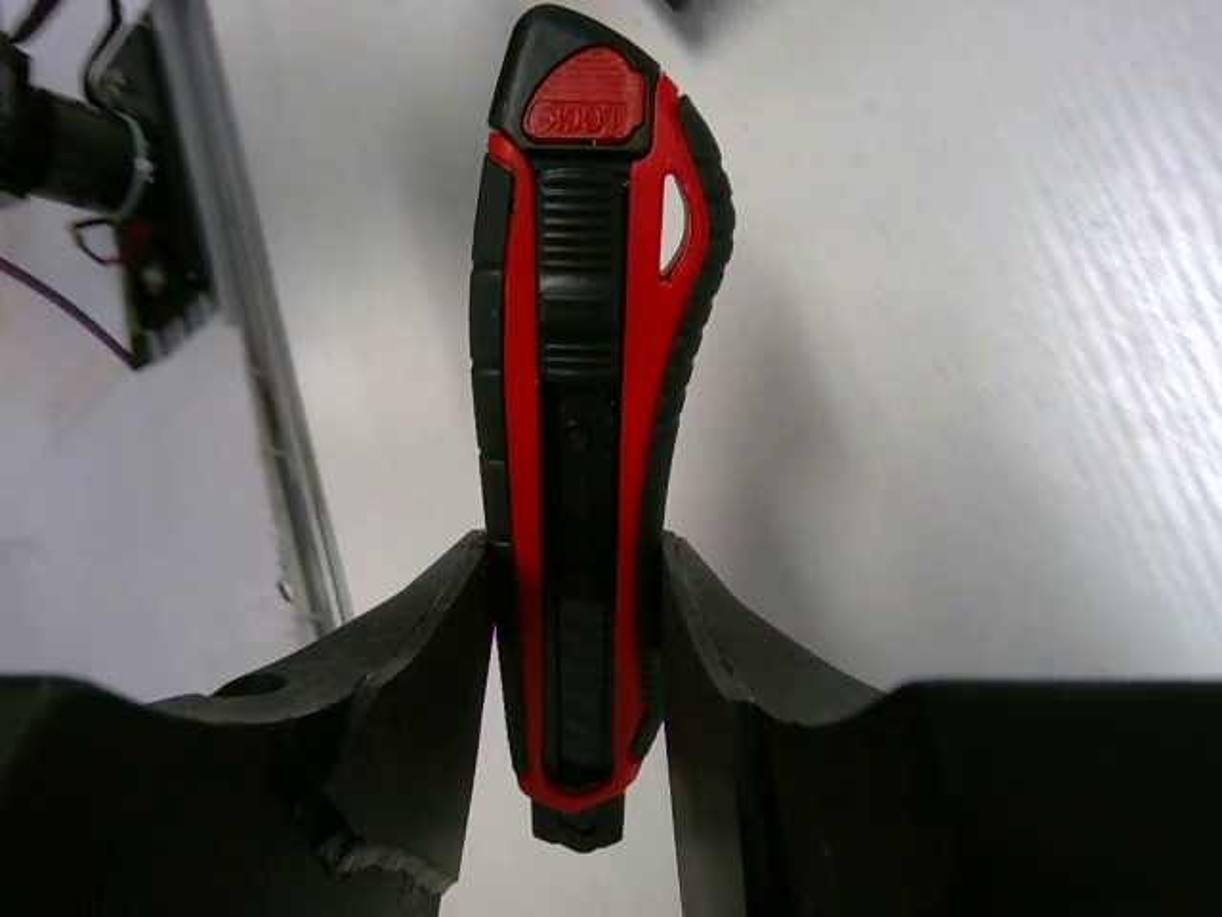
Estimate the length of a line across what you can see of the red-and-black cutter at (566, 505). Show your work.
True size ~ 13.7 cm
Edge pixels: (528, 796), (629, 40)
Size in the image = sqrt((629 - 528)**2 + (796 - 40)**2) = 763 px
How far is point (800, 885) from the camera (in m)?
0.05
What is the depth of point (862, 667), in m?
0.24
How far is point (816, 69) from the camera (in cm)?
24.8
